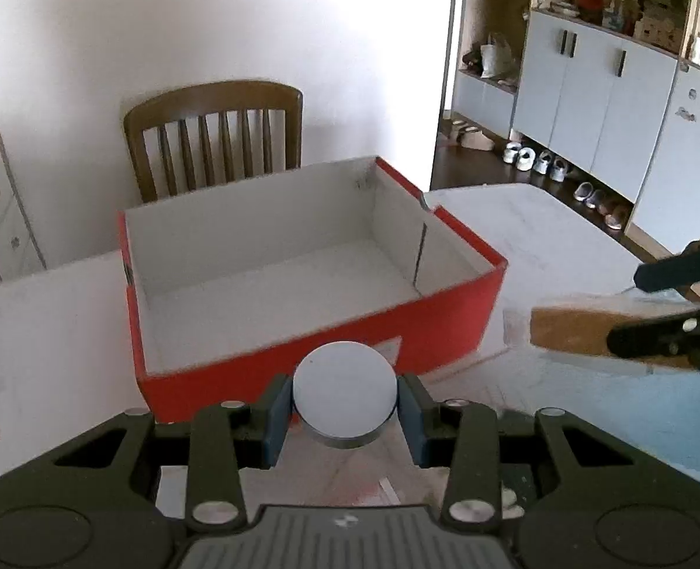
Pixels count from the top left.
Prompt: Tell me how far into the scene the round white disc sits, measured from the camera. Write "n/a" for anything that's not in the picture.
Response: 5.5in.

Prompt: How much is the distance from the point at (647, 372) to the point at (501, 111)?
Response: 99.0in.

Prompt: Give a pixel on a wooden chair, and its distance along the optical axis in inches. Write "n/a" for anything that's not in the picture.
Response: (214, 99), 37.3in

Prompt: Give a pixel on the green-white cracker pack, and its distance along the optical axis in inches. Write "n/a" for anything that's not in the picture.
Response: n/a

